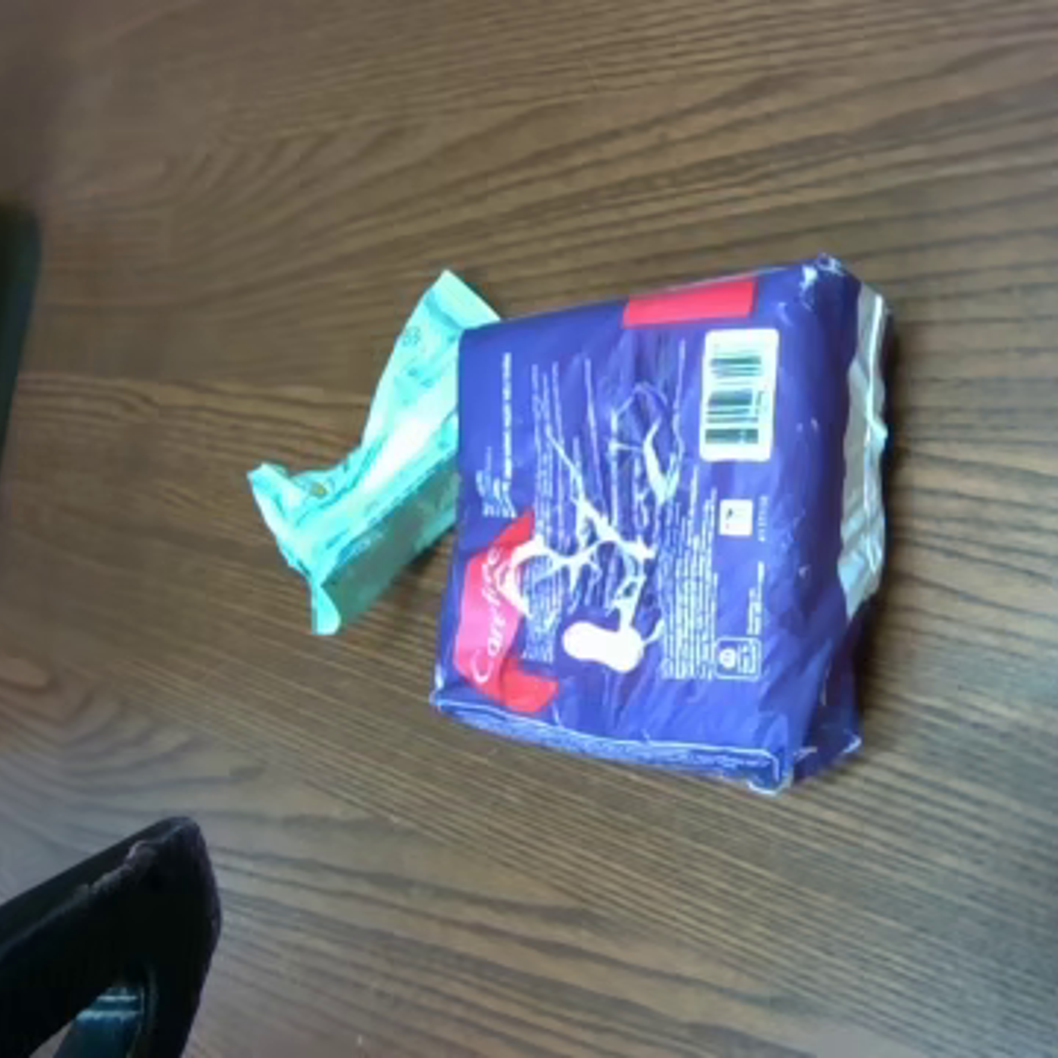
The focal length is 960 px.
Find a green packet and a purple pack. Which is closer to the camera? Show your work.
Green packet: at (360, 515), depth ≈ 34.1 cm
Purple pack: at (671, 412), depth ≈ 24.6 cm
Comparison: 24.6 < 34.1
Closer: purple pack
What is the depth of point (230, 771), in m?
0.419
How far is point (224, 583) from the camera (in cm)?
43.8
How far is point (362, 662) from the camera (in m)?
0.384
